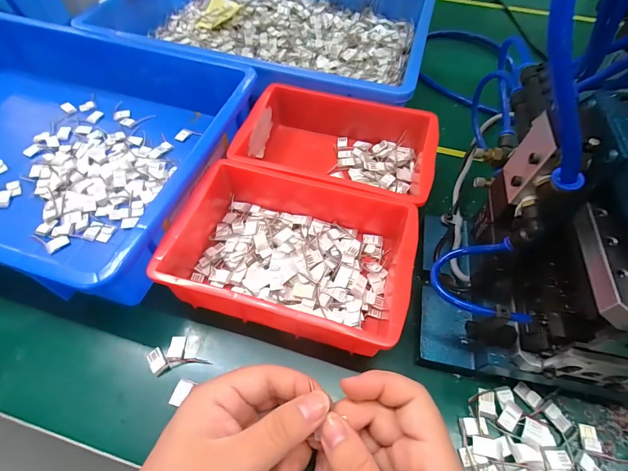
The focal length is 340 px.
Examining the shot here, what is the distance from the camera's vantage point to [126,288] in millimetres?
262

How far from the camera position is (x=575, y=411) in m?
0.264

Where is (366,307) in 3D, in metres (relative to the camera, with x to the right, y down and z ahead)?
(0.046, 0.063, 0.295)

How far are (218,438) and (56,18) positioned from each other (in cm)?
61.5

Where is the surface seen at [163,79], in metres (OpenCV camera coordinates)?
(-0.204, -0.213, 0.460)

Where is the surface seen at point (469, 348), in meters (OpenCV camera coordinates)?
(0.126, 0.091, 0.274)

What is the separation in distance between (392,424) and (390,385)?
2.4 centimetres

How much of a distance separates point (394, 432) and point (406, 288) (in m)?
0.097

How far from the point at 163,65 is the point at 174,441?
1.497 feet

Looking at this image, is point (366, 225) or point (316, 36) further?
point (316, 36)

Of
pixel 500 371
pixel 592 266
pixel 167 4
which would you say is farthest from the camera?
pixel 167 4

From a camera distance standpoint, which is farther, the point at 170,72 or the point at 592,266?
the point at 170,72

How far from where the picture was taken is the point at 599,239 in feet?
0.610

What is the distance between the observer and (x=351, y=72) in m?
0.469

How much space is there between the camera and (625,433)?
25.7cm

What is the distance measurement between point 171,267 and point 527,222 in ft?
0.934

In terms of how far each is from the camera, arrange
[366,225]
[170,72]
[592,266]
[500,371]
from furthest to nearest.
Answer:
[170,72]
[366,225]
[500,371]
[592,266]

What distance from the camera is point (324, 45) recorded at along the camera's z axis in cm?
48.7

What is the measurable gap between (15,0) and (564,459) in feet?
2.637

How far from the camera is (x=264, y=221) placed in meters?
0.338

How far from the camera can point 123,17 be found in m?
0.449

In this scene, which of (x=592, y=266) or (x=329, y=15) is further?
(x=329, y=15)

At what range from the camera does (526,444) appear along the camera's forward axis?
24.7 centimetres
